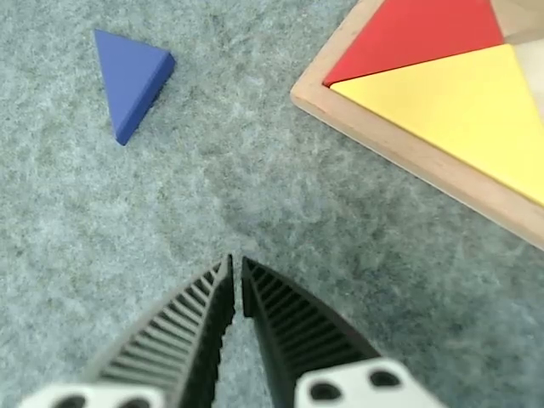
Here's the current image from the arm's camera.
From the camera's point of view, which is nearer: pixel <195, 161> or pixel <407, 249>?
pixel <407, 249>
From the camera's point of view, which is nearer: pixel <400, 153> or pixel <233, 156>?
pixel <400, 153>
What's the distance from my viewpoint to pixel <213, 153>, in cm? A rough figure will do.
17 centimeters
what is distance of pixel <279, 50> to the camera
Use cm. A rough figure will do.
18 centimeters
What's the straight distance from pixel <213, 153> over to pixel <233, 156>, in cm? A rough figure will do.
1 centimeter
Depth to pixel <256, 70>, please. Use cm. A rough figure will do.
18 centimeters
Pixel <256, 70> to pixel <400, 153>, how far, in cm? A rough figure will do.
8 centimeters
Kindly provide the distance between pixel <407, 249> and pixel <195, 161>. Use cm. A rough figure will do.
10 centimeters
